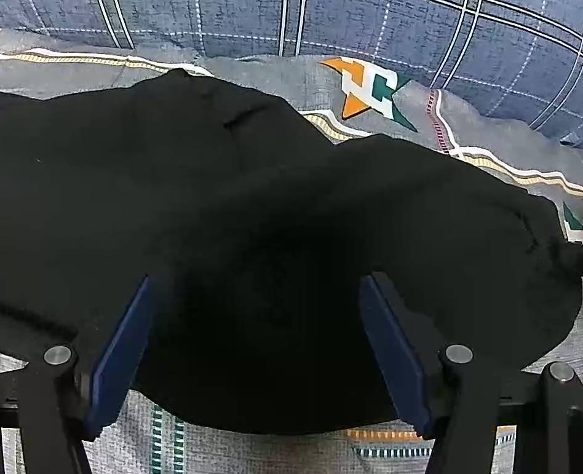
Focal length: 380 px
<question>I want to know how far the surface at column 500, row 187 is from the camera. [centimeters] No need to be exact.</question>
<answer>About 23 cm</answer>
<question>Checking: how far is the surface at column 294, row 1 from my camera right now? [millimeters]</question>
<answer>About 254 mm</answer>
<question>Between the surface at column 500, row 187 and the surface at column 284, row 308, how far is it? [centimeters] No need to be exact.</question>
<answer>About 17 cm</answer>
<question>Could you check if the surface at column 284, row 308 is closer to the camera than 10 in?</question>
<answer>Yes</answer>
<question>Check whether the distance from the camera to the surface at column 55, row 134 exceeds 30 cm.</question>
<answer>No</answer>
